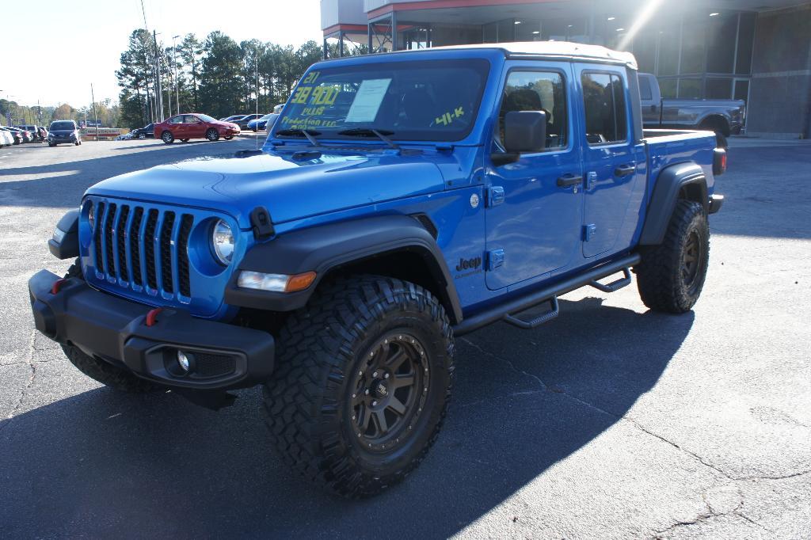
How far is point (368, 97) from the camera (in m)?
4.01
